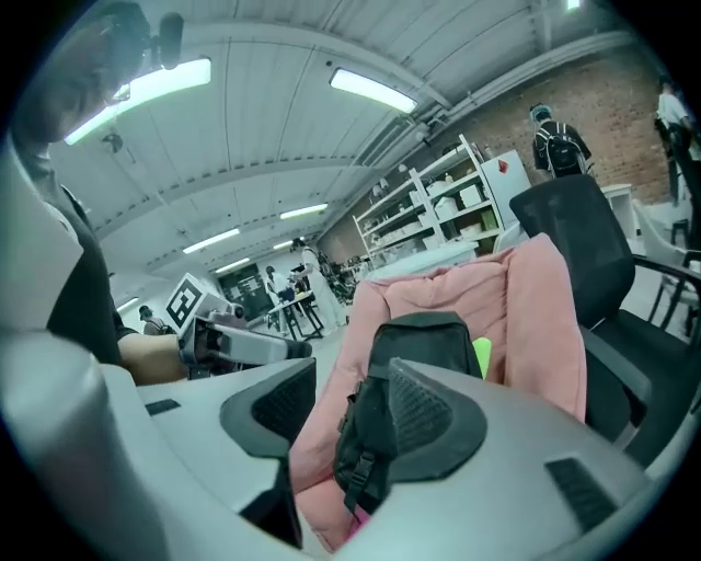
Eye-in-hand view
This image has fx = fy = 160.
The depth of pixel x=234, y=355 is 0.16m.
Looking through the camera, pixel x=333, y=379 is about 0.51m away.
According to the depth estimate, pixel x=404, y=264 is 1.22m from the camera.
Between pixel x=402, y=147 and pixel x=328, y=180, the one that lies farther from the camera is pixel x=328, y=180.
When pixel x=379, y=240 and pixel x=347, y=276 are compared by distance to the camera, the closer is pixel x=379, y=240.
